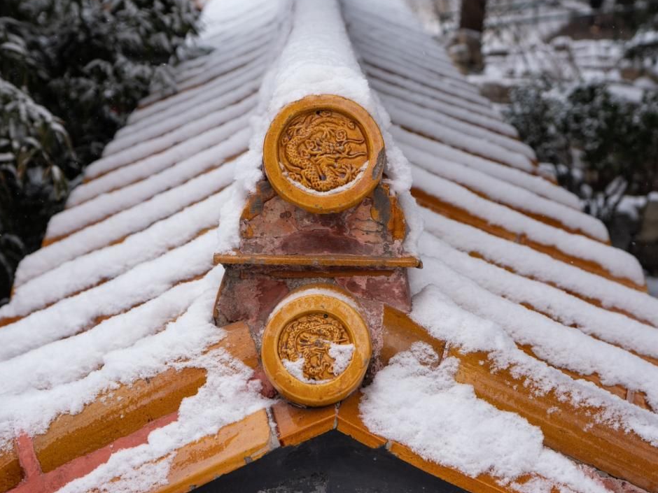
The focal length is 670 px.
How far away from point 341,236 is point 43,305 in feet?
4.20

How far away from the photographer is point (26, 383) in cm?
133

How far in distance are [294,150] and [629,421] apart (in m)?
0.72

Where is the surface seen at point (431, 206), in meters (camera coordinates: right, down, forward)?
(0.32, -0.12, 2.07)

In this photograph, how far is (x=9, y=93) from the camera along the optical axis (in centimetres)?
287

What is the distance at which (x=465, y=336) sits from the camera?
116 cm

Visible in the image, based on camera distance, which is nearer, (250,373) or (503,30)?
(250,373)

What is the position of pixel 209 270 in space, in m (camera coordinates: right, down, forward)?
(-0.27, 0.06, 1.52)

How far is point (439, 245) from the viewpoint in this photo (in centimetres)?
170

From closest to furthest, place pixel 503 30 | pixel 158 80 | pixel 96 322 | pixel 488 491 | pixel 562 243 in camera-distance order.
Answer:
pixel 488 491
pixel 96 322
pixel 562 243
pixel 158 80
pixel 503 30

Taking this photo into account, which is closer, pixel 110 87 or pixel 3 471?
pixel 3 471

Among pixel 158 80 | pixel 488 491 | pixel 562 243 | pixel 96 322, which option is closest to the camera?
pixel 488 491

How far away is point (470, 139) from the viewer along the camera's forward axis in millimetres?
3036

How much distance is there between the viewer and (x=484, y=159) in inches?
113

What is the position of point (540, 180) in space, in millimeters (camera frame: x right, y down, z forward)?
(903, -280, 2854)

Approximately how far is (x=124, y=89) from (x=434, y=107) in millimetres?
1950

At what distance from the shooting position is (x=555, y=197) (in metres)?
2.77

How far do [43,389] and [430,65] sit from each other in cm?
366

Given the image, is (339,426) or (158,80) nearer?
(339,426)

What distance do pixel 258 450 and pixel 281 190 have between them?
0.41m

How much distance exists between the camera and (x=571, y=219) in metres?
2.54

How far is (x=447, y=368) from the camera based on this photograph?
1.14 m

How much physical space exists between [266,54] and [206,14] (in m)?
2.57
